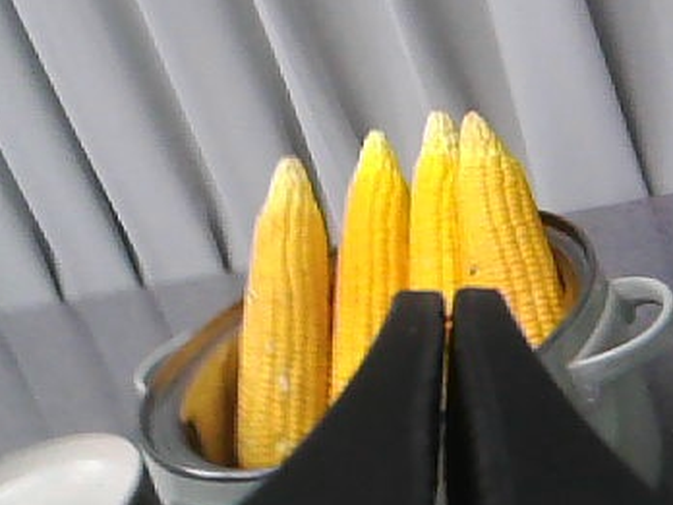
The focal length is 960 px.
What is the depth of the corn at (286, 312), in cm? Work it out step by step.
True size ≈ 4.5 cm
Endpoints: (245, 311), (328, 314)
Size in the image = √((328 - 245)² + (314 - 311)²) = 83 px
Distance = focal length × true size / size in the image = 960 × 4.5 / 83 = 52.0 cm
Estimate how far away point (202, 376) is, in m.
0.51
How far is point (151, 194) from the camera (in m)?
1.04
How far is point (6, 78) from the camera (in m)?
1.04
